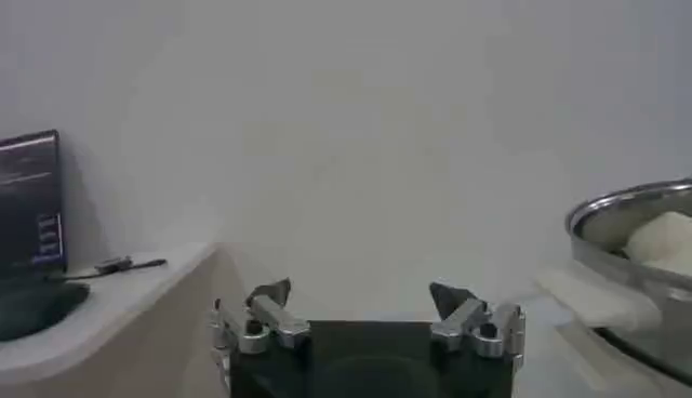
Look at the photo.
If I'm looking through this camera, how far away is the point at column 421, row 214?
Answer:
631 millimetres.
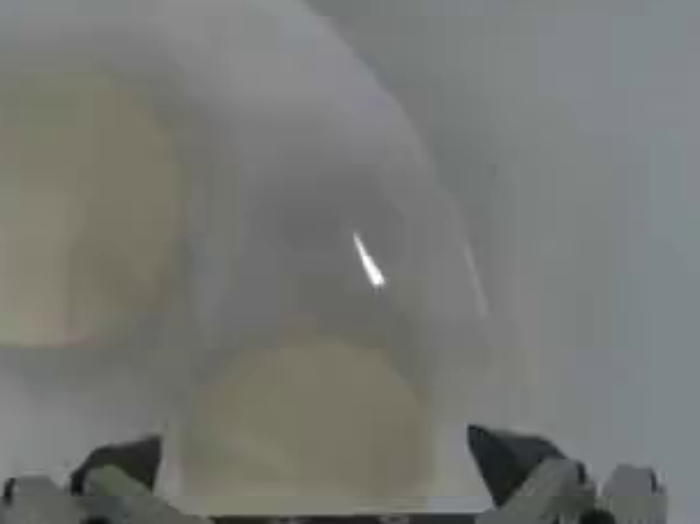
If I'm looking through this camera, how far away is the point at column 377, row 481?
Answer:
246 millimetres.
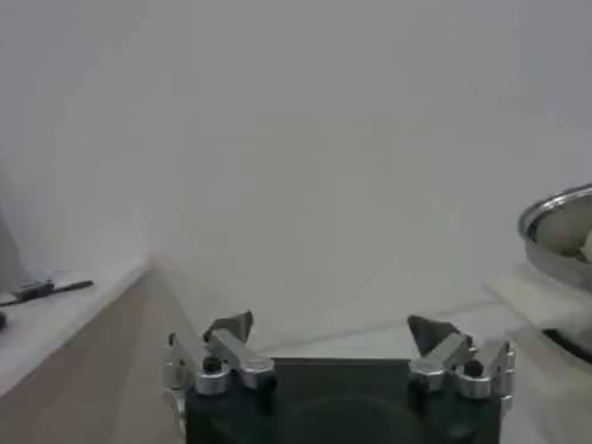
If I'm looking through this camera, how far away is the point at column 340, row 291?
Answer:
673 millimetres.
